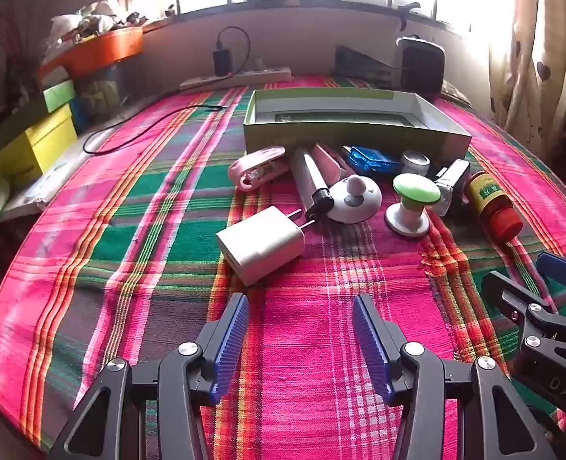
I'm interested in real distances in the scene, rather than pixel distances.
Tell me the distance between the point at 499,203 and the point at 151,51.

78.6 centimeters

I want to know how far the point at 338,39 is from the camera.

50.6 centimeters

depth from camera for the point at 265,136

21.4 centimeters

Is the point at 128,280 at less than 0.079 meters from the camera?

no

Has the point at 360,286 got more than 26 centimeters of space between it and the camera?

no

